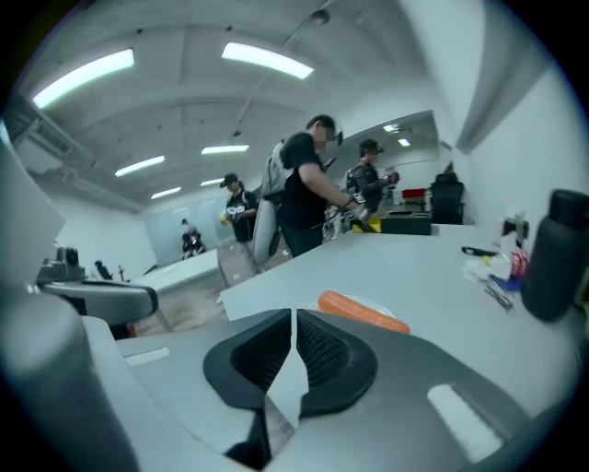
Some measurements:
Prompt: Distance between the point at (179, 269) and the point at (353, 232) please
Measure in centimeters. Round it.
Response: 123 centimeters.

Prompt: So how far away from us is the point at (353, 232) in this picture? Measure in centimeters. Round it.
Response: 77 centimeters.

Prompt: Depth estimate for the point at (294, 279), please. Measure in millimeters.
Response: 434 millimeters.

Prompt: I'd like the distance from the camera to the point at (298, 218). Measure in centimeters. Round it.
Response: 80 centimeters.

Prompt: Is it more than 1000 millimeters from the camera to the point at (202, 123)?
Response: Yes.

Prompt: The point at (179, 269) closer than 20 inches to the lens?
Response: No.

